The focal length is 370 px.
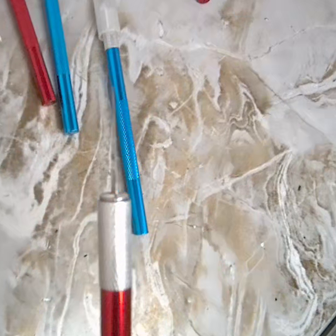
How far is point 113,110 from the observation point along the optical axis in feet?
0.667

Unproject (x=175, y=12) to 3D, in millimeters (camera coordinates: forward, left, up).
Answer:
(238, -3, 89)

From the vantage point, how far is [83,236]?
183mm

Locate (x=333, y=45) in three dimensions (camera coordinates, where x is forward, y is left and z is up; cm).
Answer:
(31.3, -12.1, 8.6)

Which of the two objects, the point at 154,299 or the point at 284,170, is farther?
the point at 284,170

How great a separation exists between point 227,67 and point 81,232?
0.459 feet

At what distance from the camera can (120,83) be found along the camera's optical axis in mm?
200

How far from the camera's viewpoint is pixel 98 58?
0.204m

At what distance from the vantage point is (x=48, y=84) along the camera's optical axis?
0.593ft

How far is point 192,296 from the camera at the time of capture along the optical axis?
210mm

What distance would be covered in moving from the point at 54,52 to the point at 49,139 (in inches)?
1.65

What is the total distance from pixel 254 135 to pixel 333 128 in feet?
0.249

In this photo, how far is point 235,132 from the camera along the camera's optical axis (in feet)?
0.812

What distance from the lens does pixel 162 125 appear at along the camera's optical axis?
0.219 m

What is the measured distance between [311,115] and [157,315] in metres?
0.173

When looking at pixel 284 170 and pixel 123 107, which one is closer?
pixel 123 107

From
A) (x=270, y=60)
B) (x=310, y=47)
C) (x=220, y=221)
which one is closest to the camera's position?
(x=220, y=221)
